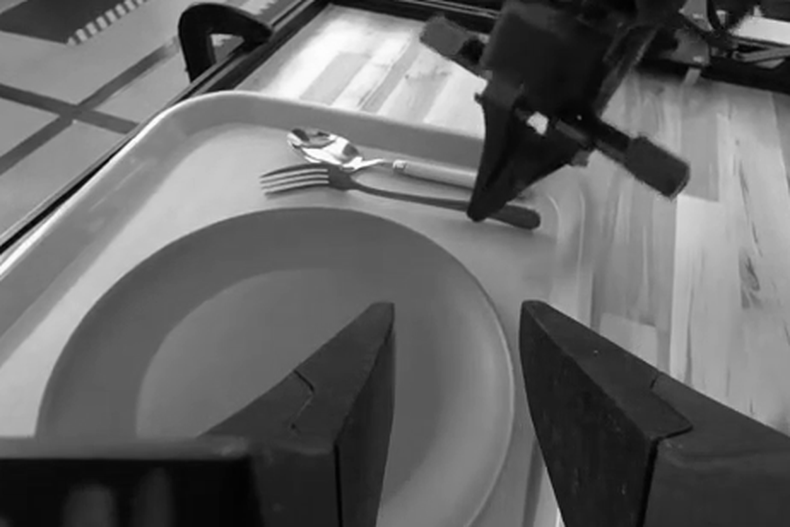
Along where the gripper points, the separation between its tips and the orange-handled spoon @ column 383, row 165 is 0.341 m.
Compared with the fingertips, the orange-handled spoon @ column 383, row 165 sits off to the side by 0.036 m to the left.
